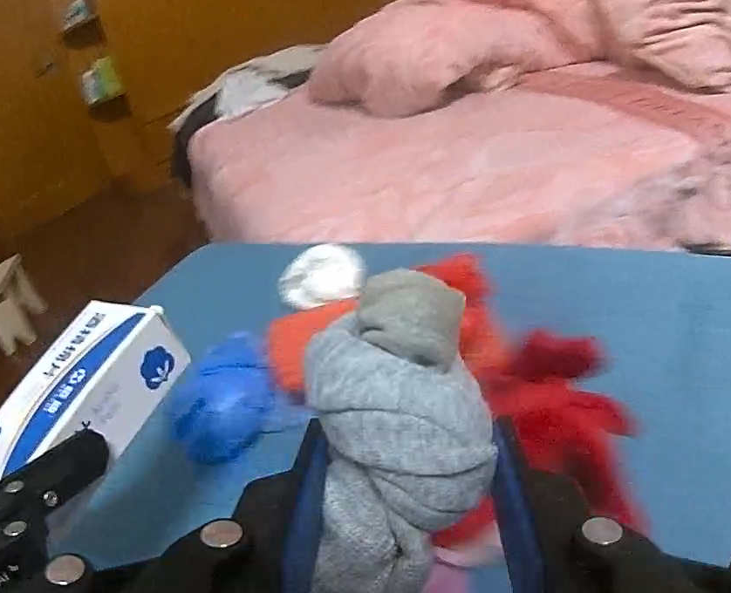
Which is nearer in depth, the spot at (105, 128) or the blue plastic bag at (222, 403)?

the blue plastic bag at (222, 403)

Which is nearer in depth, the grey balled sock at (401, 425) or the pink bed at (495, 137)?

the grey balled sock

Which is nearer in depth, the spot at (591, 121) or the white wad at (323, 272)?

the white wad at (323, 272)

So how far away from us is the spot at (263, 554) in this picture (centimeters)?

roughly 7.7 centimeters

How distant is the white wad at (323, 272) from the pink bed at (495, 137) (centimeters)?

roughly 49.4 centimeters

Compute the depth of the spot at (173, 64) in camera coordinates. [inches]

roughly 105.4 inches

